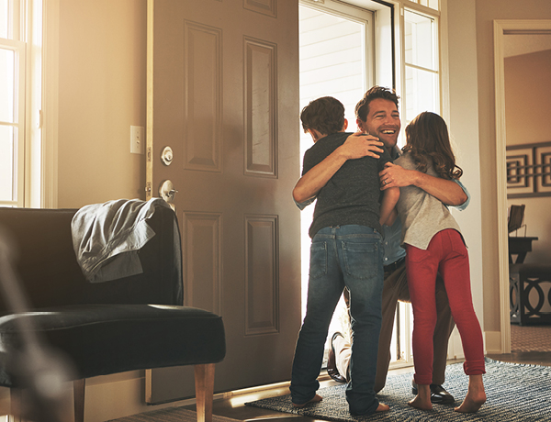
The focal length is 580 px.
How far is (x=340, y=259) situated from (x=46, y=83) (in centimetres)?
138

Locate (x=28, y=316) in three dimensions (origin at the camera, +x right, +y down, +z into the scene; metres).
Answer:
(-0.66, 0.28, 1.55)

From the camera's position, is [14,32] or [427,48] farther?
[427,48]

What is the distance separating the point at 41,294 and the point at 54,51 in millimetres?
993

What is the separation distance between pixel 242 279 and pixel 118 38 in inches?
48.6

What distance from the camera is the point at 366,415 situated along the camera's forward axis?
2344 millimetres

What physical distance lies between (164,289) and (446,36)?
118 inches

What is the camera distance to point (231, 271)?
2.74 m

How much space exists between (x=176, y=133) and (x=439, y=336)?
1.50 meters

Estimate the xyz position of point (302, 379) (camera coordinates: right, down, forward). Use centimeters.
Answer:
(11, 72, 246)

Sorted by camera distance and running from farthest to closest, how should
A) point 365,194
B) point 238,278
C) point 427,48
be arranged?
1. point 427,48
2. point 238,278
3. point 365,194

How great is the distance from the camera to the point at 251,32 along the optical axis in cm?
289

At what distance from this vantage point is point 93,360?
1548mm

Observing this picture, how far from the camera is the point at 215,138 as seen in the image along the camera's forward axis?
2725 millimetres

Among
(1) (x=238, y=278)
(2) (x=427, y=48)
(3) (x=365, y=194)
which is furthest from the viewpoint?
(2) (x=427, y=48)

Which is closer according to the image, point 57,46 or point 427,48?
point 57,46

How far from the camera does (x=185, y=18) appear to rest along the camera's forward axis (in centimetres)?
262

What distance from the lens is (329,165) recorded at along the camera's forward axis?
2350 millimetres

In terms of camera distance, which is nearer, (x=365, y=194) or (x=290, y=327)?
(x=365, y=194)

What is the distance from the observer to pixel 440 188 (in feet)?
8.16

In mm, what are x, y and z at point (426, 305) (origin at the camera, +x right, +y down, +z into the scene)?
(628, 392, 2412)

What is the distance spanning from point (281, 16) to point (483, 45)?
1895 mm

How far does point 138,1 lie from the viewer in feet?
8.63
